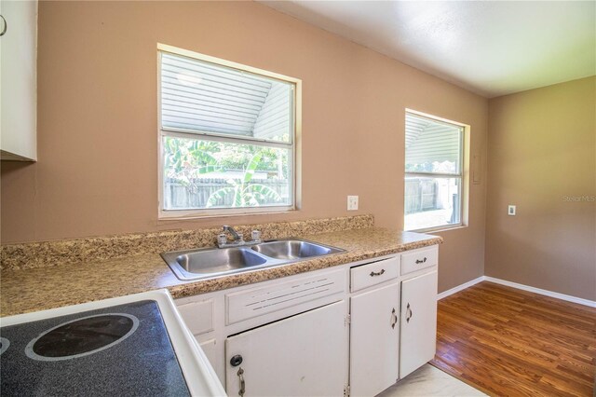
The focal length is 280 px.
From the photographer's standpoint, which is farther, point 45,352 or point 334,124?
point 334,124

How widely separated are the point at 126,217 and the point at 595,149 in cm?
411

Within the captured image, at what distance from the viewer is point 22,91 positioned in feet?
3.16

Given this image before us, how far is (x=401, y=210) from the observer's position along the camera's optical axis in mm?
2590

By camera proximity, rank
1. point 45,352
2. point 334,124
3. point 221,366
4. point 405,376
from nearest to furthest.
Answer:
point 45,352 → point 221,366 → point 405,376 → point 334,124

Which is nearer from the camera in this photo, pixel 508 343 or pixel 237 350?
pixel 237 350

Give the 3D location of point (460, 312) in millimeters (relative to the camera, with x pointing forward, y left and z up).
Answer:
(2709, -1594, -1119)

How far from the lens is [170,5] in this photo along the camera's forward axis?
4.65 feet

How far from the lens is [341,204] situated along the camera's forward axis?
6.96 feet

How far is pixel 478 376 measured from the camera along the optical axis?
1819 millimetres

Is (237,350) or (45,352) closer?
(45,352)

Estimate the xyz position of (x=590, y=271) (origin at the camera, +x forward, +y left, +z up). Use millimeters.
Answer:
(2828, -3000, -749)

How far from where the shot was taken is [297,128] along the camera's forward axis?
6.31 ft

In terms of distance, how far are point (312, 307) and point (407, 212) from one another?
72.9 inches

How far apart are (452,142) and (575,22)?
4.85 ft

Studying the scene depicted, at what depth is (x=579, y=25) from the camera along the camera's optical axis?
6.26 ft

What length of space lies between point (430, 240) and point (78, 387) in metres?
1.79

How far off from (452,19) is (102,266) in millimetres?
2465

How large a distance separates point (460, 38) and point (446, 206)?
1.79 m

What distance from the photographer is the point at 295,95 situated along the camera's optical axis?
6.31ft

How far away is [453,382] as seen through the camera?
176 centimetres

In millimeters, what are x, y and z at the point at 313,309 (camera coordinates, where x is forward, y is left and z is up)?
(1275, -71, -514)

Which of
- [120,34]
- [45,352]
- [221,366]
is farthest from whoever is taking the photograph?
[120,34]
